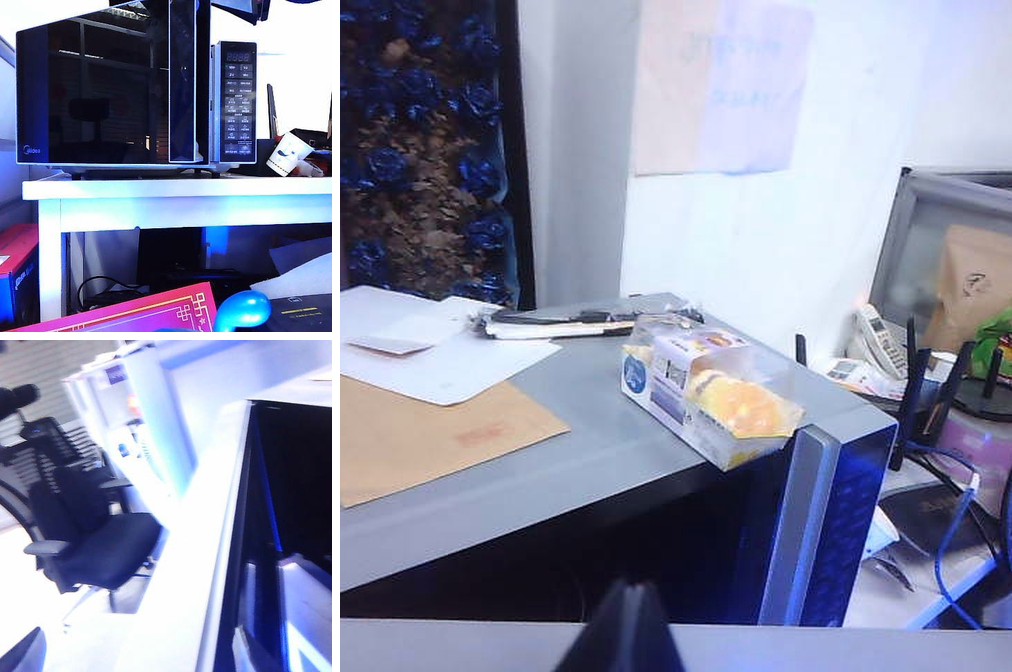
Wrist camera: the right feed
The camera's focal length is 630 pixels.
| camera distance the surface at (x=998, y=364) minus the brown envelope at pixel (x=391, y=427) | 594 millimeters |
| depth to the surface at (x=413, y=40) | 681 millimeters |
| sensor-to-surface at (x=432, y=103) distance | 704 millimeters |
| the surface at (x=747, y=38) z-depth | 803 millimeters |
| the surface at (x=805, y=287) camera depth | 1081 millimeters |
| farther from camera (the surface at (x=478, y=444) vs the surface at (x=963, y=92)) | the surface at (x=963, y=92) |
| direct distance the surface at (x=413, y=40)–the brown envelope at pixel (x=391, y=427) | 466 millimeters |
